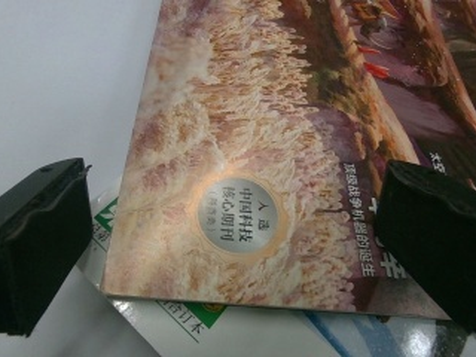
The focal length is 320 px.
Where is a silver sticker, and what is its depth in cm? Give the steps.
Pixel: (240, 219)
Edges: (203, 201), (276, 230)
Span in pixels = √((276 - 203)² + (230 - 201)²) = 79 px
Physical span ≈ 2.4 cm
Distance from the camera = focal length · physical span / span in pixels = 320 · 2.4 / 79 = 9.7 cm
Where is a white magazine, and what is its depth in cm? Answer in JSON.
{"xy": [191, 316], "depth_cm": 8.9}
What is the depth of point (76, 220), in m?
0.081
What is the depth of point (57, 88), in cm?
14.5
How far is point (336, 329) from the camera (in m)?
0.091
